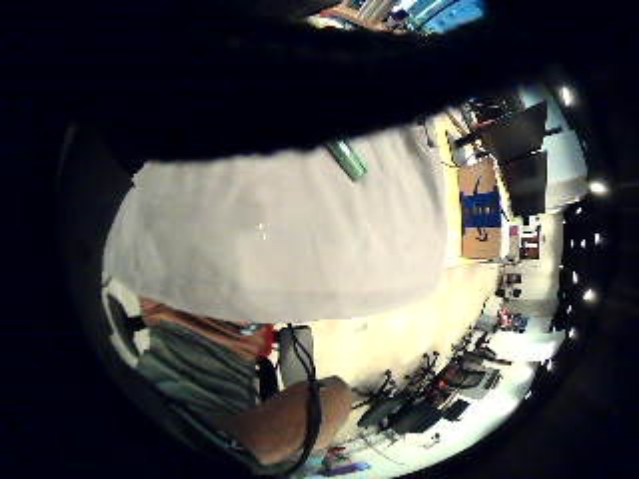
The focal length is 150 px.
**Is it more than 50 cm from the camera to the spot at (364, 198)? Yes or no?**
No.

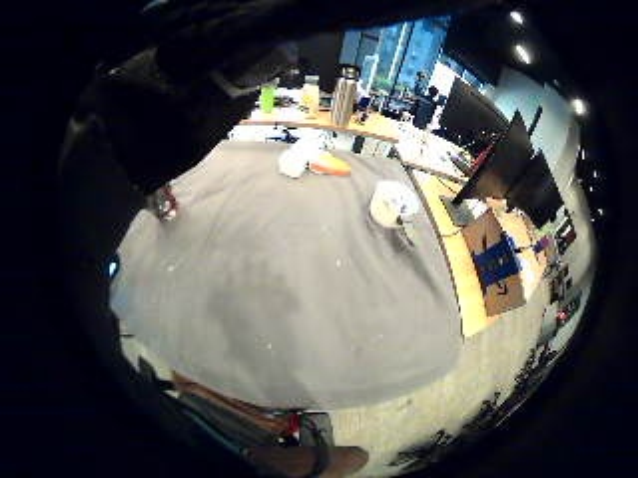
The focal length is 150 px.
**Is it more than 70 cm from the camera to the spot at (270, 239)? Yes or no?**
No.

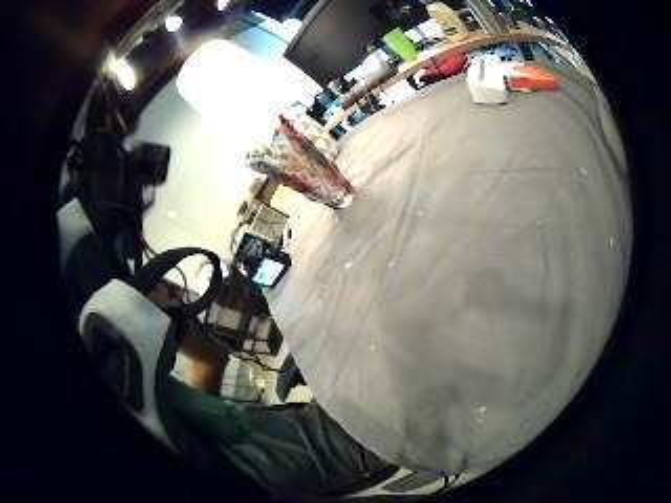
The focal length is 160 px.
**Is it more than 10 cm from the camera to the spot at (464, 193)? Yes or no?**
Yes.

